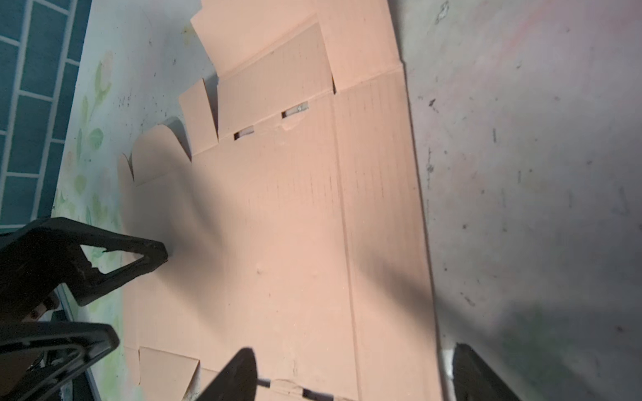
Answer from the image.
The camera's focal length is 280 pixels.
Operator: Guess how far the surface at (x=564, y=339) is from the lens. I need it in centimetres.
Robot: 8.6 cm
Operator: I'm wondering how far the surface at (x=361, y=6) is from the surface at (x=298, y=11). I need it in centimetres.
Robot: 5.2 cm
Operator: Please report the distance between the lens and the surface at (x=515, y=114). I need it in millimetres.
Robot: 98 mm
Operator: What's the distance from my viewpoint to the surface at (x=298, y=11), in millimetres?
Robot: 168 mm
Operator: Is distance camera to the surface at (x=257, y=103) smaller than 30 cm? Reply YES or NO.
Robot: YES
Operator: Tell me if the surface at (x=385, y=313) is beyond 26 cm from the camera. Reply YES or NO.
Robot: NO
